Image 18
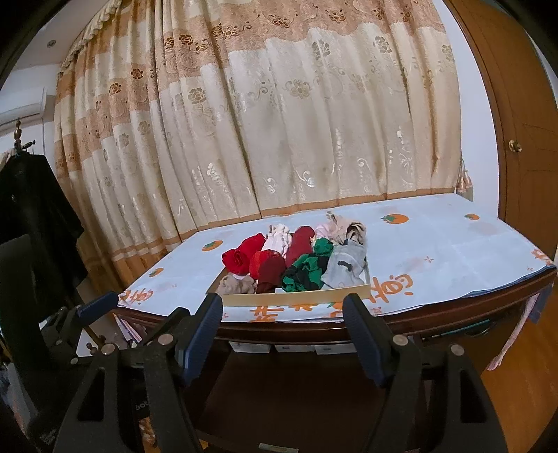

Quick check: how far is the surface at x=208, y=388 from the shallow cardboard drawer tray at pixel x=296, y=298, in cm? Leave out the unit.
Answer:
30.1
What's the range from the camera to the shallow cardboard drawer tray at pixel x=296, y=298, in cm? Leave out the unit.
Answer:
34.9
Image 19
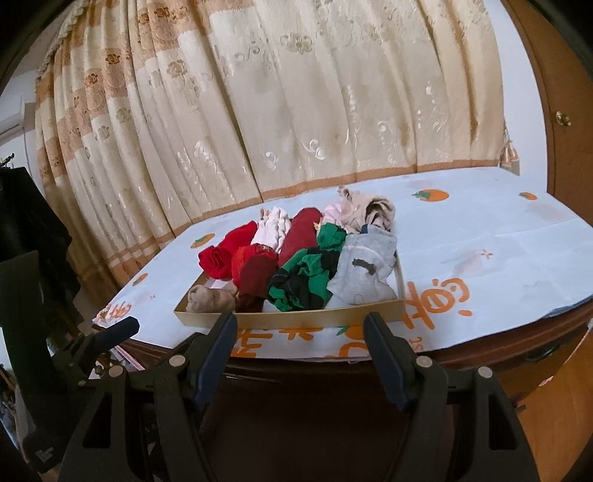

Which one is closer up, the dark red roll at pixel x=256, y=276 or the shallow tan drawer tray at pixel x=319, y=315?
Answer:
shallow tan drawer tray
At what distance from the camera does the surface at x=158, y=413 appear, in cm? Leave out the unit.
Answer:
4.5
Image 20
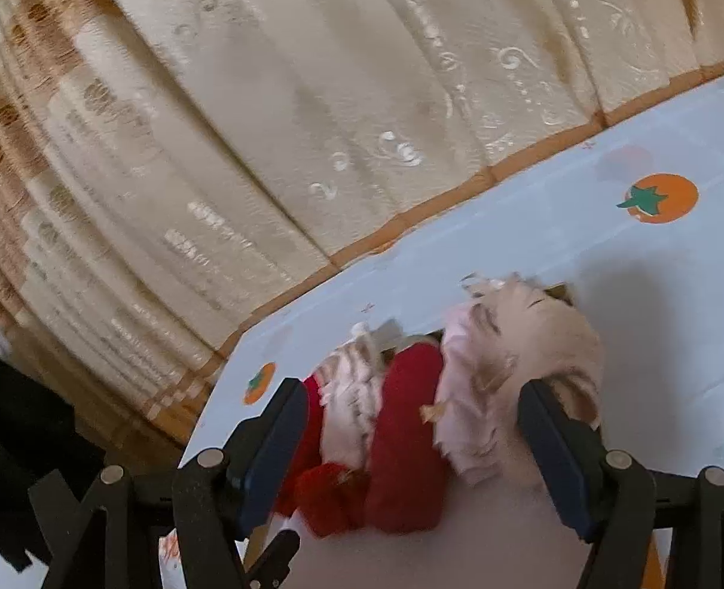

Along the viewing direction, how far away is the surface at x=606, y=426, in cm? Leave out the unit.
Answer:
18.3
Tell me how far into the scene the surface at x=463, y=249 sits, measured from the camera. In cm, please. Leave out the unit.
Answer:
45.1
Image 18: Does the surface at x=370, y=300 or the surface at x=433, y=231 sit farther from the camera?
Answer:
surface at x=433, y=231
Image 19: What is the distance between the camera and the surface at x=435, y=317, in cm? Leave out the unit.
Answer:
19.3
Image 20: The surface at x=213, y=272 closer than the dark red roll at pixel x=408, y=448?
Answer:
No.
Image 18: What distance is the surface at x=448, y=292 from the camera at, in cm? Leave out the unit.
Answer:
25.7
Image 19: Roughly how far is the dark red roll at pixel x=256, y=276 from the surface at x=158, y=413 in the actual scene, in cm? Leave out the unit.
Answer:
24.7
